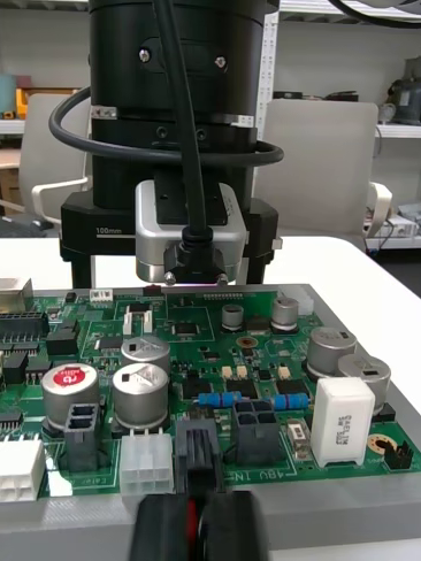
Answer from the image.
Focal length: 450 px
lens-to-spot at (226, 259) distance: 6.4 inches
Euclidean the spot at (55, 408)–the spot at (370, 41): 122.8 inches
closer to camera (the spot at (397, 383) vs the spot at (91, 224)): The spot at (91, 224)
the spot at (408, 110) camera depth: 105.5 inches
